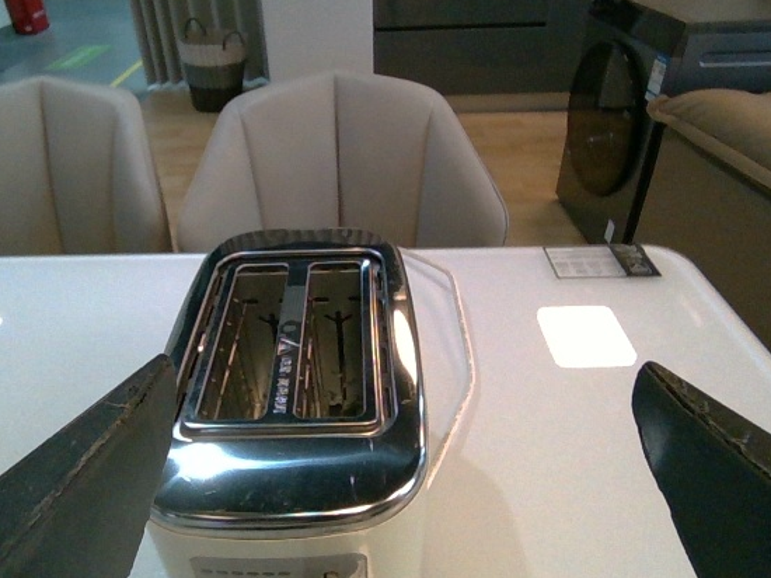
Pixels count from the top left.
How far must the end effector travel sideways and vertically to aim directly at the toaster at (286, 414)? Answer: Left 4.6 centimetres, then down 15.1 centimetres.
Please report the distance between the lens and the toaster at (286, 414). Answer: 29.4 centimetres.
